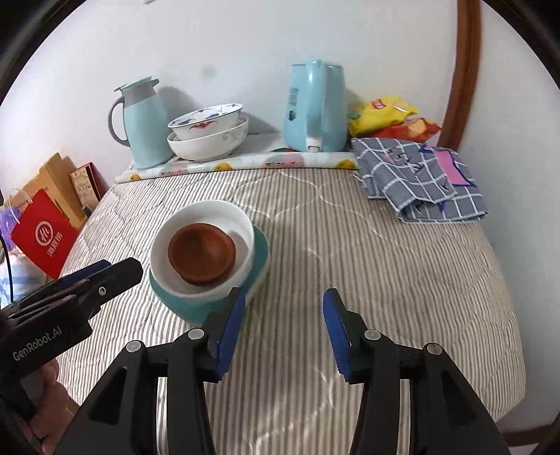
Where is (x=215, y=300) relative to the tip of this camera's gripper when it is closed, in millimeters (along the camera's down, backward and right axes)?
(25, -70, -69)

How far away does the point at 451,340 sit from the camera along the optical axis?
192 millimetres

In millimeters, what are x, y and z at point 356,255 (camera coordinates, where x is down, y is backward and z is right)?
(23, -285, 99)

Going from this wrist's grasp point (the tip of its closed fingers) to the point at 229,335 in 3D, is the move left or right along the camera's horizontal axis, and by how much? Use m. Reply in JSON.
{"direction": "left", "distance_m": 0.024}

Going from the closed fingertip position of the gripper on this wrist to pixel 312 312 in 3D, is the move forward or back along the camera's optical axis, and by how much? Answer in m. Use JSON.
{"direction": "forward", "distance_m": 0.109}

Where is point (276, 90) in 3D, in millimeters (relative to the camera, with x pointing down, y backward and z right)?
(-378, -458, -20)

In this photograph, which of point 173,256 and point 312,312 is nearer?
point 173,256

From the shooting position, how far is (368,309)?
234mm

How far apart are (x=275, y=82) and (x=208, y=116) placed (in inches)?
7.75

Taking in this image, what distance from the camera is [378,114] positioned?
1.315 ft

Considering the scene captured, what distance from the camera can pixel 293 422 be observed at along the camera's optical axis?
161mm

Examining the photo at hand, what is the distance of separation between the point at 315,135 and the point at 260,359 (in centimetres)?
38.2

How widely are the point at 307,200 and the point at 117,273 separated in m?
0.305

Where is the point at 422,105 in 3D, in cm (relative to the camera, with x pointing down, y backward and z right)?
(-38.4, -43.9, 40.0)

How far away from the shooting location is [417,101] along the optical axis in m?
0.432

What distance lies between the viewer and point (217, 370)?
6.1 centimetres

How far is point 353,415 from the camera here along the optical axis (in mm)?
159

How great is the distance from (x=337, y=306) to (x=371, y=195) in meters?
0.296

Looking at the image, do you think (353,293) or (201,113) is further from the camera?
(201,113)

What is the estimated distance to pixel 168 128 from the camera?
0.449 meters

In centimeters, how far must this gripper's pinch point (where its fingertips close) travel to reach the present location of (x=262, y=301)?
13.0

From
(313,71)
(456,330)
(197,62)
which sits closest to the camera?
(456,330)

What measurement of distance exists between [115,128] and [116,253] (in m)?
0.503

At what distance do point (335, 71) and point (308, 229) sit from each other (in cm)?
31.2

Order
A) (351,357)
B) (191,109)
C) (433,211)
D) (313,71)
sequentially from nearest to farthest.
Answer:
(351,357), (313,71), (433,211), (191,109)

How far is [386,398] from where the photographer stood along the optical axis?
0.044m

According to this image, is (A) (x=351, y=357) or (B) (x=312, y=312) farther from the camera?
(B) (x=312, y=312)
